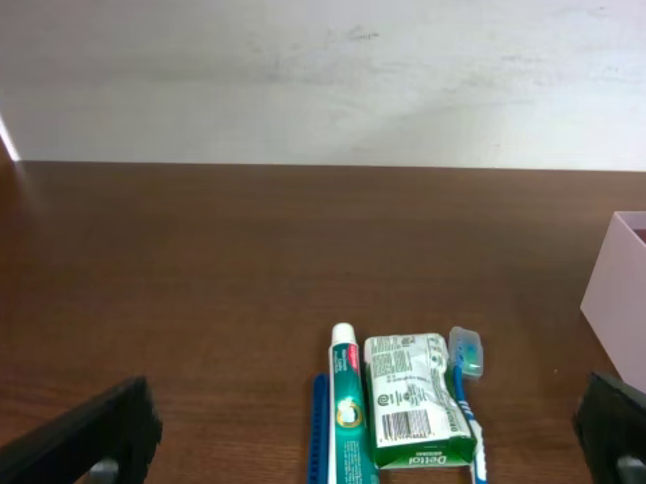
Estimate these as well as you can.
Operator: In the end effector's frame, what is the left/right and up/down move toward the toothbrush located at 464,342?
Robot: 6.9 cm to the right and 13.3 cm down
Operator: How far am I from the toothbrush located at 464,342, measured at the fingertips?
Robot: 23.7 cm
